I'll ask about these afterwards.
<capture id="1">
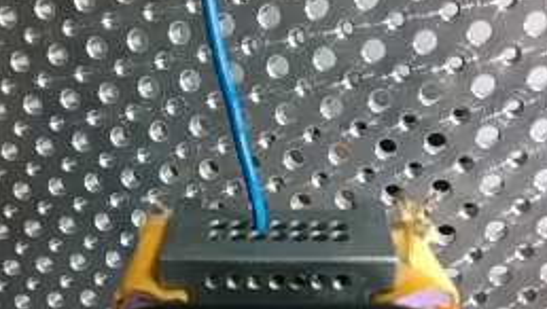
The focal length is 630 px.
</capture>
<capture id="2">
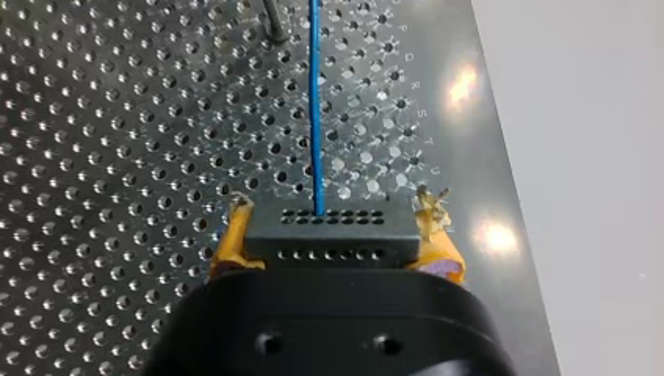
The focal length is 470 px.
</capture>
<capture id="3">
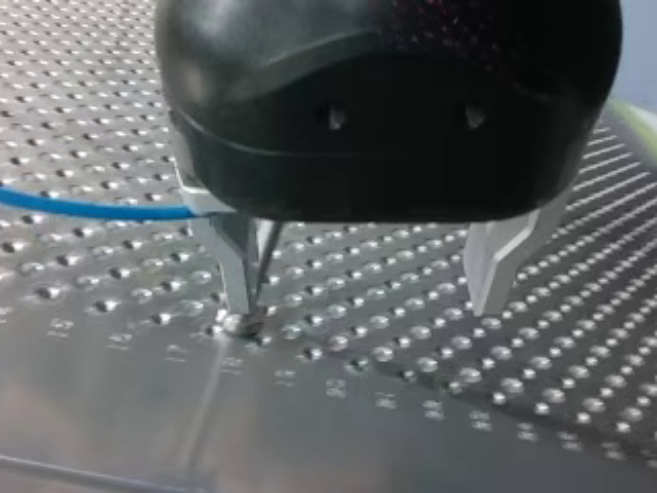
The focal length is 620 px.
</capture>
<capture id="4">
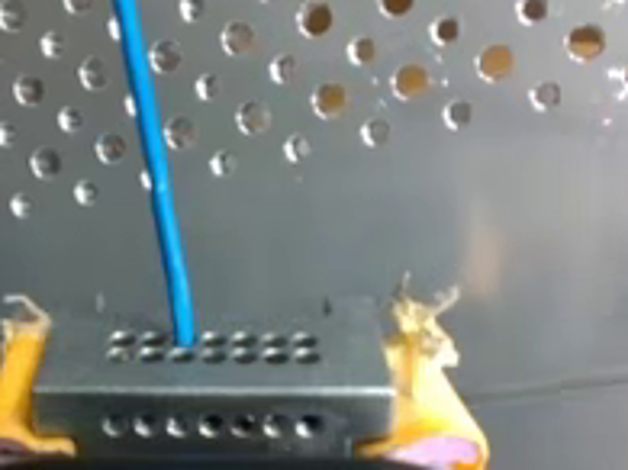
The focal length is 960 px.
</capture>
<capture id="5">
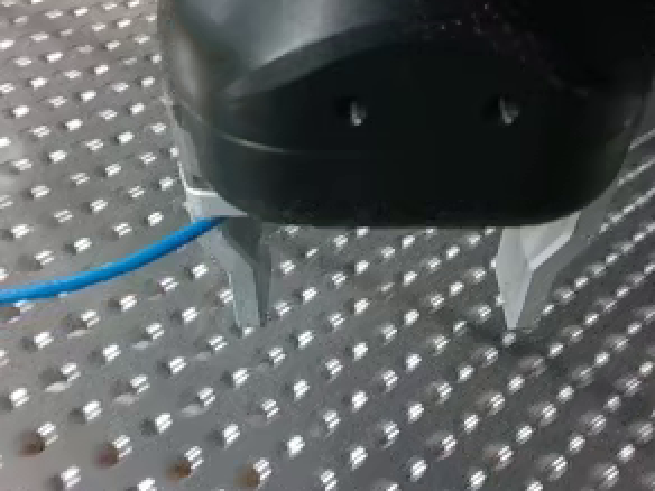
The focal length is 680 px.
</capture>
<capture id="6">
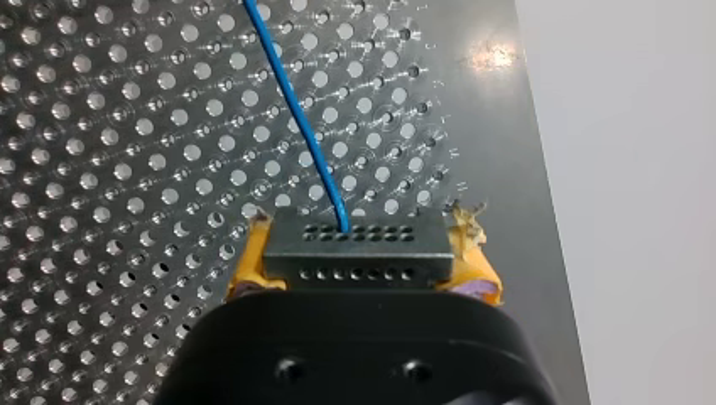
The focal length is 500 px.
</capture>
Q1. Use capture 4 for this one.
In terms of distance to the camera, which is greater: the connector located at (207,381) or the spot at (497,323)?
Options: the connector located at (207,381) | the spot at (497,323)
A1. the spot at (497,323)

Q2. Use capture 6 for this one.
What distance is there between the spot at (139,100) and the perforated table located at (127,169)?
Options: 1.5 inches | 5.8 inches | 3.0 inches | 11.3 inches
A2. 1.5 inches

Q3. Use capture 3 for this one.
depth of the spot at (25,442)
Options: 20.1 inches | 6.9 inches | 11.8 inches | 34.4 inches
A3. 6.9 inches

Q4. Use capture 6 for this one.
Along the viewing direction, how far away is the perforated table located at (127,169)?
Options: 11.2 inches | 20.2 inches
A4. 11.2 inches

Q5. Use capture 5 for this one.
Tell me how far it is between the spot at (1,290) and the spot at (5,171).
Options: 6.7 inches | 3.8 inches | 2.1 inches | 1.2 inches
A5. 2.1 inches

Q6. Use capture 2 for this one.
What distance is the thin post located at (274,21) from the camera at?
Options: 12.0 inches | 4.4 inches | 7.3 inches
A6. 12.0 inches

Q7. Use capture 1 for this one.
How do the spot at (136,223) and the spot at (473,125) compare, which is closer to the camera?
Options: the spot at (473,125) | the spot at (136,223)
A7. the spot at (473,125)

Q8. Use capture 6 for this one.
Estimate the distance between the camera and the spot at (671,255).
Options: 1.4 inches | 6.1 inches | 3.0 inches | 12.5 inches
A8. 12.5 inches

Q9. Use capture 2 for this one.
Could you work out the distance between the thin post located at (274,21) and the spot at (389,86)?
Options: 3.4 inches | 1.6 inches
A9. 3.4 inches

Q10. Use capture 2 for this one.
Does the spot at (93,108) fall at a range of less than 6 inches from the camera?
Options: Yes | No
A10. No

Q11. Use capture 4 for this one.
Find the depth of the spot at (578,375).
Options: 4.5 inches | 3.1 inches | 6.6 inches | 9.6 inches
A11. 9.6 inches

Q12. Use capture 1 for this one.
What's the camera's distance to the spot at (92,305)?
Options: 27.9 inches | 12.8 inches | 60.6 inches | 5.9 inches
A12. 12.8 inches

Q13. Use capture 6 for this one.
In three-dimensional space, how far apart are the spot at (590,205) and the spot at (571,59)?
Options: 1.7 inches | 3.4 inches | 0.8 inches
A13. 3.4 inches

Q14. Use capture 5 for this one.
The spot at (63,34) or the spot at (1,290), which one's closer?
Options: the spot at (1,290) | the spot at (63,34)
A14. the spot at (1,290)

